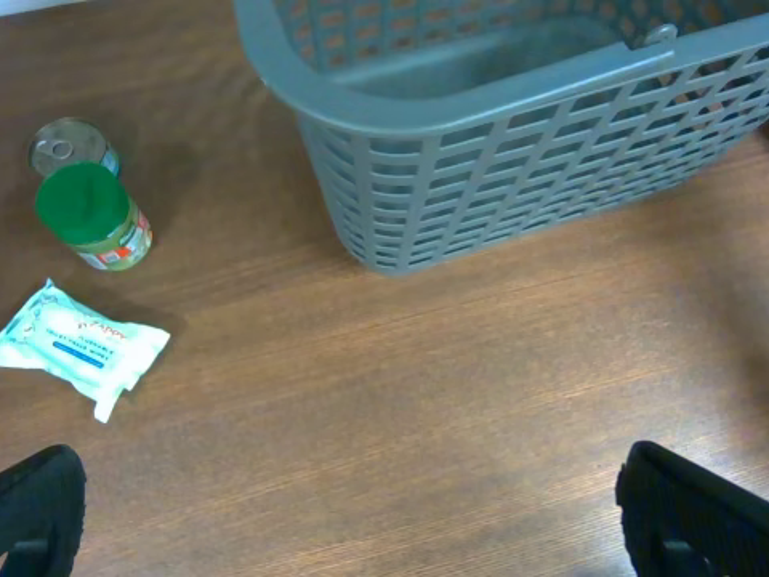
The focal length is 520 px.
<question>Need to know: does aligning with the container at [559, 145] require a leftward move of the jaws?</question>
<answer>no</answer>
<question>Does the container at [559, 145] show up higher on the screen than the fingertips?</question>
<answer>Yes.</answer>
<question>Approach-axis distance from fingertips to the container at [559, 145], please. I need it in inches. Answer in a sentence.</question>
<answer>Along the gripper's pointing direction, the container at [559, 145] lies ahead of the fingertips by 9.6 inches.</answer>
